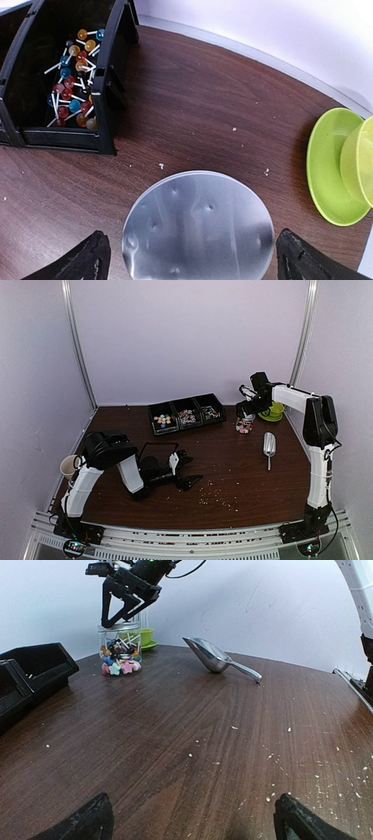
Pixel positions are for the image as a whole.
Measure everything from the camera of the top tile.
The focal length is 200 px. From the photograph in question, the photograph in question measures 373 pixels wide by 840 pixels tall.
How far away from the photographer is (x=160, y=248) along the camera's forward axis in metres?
0.09

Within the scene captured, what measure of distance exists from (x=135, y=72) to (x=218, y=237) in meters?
0.20

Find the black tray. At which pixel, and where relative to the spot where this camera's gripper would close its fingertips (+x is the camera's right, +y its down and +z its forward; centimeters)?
(111, 87), offset (-6.1, -9.4, 4.7)

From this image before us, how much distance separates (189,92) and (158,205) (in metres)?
0.15

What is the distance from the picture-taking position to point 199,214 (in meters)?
0.10

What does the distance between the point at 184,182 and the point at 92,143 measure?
105 mm

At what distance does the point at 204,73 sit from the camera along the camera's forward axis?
223 millimetres

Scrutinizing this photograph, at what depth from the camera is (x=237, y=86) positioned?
0.728ft

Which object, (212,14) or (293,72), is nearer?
(212,14)

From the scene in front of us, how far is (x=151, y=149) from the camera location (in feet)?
0.66

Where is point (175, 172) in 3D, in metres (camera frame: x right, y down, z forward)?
(-0.014, 0.034, 0.198)

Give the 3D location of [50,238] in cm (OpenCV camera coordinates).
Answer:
(-16.4, 11.8, 17.2)

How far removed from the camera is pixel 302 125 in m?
0.22

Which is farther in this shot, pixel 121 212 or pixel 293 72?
pixel 293 72

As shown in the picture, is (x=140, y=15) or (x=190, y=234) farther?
(x=140, y=15)

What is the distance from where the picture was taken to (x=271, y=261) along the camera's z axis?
0.597ft

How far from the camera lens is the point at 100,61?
13.2 centimetres

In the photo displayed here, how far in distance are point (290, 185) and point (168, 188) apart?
0.17m
